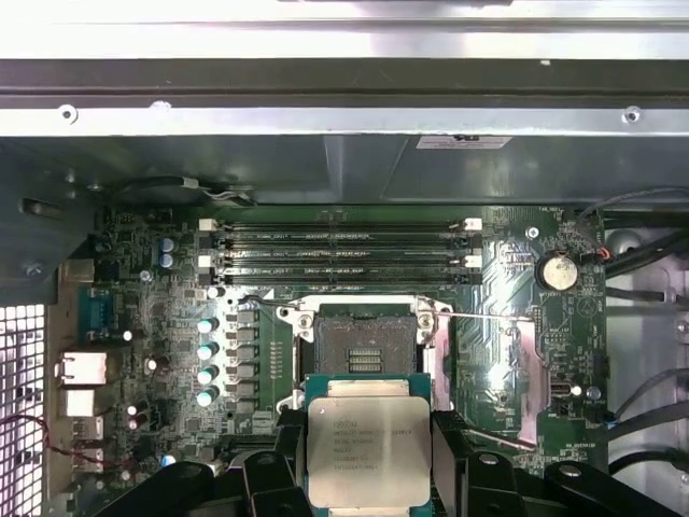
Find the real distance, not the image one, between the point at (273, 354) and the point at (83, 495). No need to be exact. 5 in
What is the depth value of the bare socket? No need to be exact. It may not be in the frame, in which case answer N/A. 10 in
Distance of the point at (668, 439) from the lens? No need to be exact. 10 in
